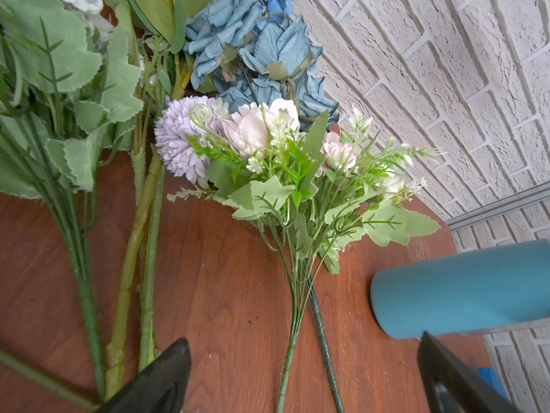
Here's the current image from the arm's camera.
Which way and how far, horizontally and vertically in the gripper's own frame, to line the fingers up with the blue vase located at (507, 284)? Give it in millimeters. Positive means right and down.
220, 86

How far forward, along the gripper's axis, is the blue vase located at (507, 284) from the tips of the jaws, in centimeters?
12.7

